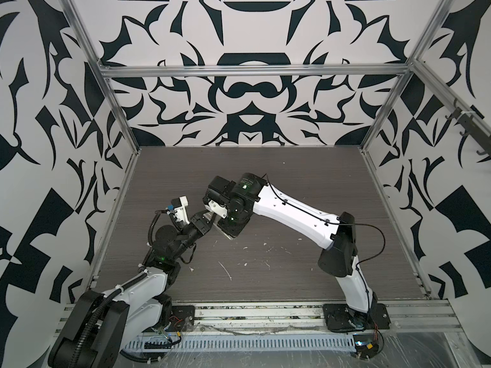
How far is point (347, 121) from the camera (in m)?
1.168
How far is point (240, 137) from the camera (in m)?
1.225
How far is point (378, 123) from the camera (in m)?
1.133
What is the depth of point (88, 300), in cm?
44.4
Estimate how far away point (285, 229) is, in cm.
54.5
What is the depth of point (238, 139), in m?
1.239
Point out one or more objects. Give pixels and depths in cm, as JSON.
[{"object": "white slotted cable duct", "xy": [200, 343], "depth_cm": 71.6}, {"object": "aluminium base rail", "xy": [414, 317], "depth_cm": 77.4}, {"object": "small green circuit board", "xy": [366, 346], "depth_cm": 71.7}]
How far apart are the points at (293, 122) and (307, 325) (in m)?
0.824
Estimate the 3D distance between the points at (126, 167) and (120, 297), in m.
0.854
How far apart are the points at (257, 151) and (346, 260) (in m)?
0.801
